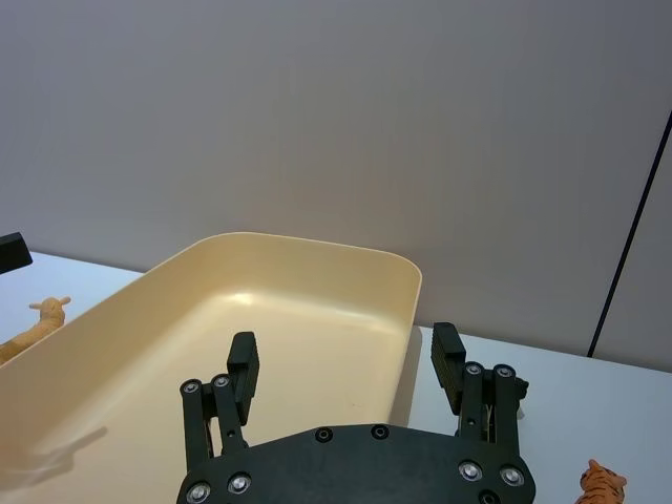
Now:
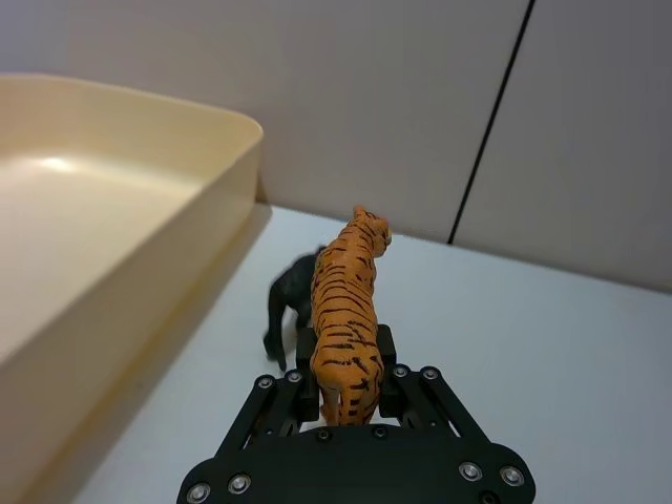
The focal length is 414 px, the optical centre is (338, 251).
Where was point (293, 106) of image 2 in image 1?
[439, 245]
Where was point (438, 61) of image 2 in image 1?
[572, 206]
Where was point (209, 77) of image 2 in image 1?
[367, 224]
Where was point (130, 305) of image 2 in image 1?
hidden
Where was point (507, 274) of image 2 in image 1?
[658, 390]
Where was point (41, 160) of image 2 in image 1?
[229, 295]
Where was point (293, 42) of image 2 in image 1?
[441, 197]
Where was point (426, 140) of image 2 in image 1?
[563, 268]
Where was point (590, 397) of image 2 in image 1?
out of view
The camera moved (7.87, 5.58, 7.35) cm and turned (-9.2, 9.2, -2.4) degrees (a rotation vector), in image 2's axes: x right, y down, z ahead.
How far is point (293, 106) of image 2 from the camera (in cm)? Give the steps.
Same point in image 1: (439, 245)
Lens distortion: small
Corrected for the turn = (439, 245) rotated by (9.2, -9.2, 2.4) degrees = (373, 182)
Disparity in x = 373 - 293 = 80 px
Pixels from centre = 373 - 338 = 35 px
Depth = (focal length × move right - pixels from centre × move ahead) / disparity = (414 × 7.87 - 35 × 7.35) / 80 = (3258.18 - 257.25) / 80 = 3000.93 / 80 = 37.5 cm
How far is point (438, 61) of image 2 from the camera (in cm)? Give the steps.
Same point in image 1: (572, 206)
Lens distortion: small
Corrected for the turn = (572, 206) rotated by (9.2, -9.2, 2.4) degrees = (499, 151)
Disparity in y = 151 - 61 = 90 px
Pixels from centre = 151 - 251 = -100 px
Depth = (focal length × move down - pixels from centre × move ahead) / disparity = (414 × 5.58 - (-100) × 7.35) / 90 = (2310.12 - (-735)) / 90 = 3045.12 / 90 = 33.8 cm
